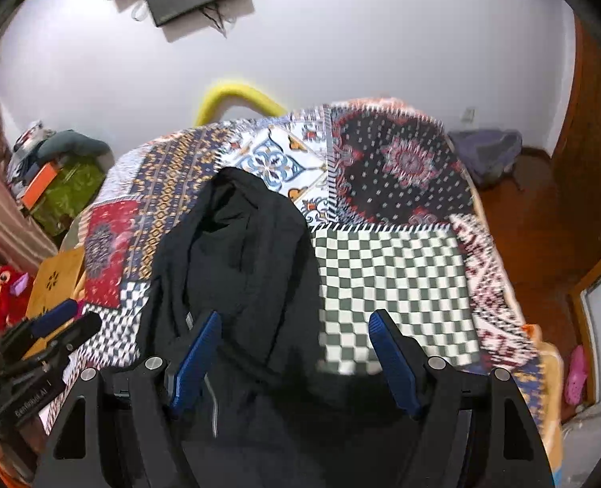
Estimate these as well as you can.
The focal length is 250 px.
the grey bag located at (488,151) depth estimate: 0.843 meters
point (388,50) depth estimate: 0.779 meters
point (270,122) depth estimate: 0.399 meters
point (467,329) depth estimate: 0.234 meters
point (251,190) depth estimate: 0.306 meters
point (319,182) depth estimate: 0.357 meters
